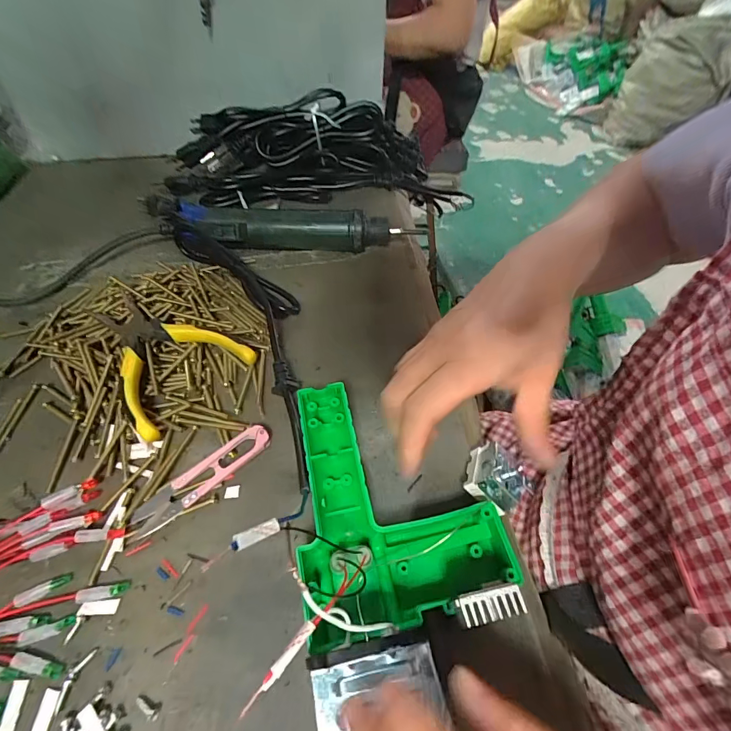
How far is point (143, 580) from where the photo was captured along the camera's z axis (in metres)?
0.231

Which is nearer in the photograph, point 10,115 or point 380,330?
point 380,330

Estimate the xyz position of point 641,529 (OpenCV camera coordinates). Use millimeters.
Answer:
(151, 90, 213)

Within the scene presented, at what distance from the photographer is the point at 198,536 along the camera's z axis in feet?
0.803

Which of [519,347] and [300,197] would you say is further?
[300,197]

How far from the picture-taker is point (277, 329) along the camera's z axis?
35.2 centimetres

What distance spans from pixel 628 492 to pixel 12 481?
39.4cm

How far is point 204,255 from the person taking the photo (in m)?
0.409

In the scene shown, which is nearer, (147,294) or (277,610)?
(277,610)

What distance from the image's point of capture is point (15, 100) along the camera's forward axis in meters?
0.511

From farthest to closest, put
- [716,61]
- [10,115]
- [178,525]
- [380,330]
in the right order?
[716,61], [10,115], [380,330], [178,525]

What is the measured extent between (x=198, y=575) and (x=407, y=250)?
0.349m

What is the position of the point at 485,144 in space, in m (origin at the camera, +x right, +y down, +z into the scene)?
(0.643, -1.185, 2.088)

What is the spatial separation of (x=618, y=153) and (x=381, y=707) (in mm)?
2610

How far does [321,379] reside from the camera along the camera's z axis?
323 mm

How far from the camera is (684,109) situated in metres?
1.813

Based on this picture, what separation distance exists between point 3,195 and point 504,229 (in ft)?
5.543

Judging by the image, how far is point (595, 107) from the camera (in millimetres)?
2158

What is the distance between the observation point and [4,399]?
30.6 centimetres

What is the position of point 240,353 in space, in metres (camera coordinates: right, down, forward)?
(-0.098, -0.010, 0.306)

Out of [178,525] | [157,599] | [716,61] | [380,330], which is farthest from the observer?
[716,61]

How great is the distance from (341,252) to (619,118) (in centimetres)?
243.0

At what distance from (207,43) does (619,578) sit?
68.6 centimetres
